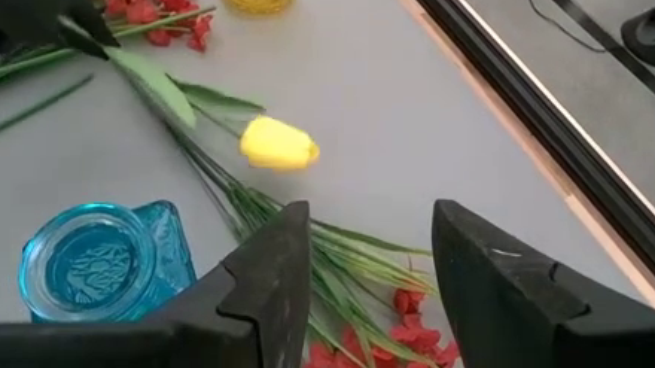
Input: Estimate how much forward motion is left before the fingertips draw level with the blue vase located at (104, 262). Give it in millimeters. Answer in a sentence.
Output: The approach depth from the fingertips to the blue vase located at (104, 262) is about 55mm.
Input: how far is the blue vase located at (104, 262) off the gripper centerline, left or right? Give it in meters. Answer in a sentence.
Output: The horizontal offset in the image from the tool tip to the blue vase located at (104, 262) is 0.093m to the left.
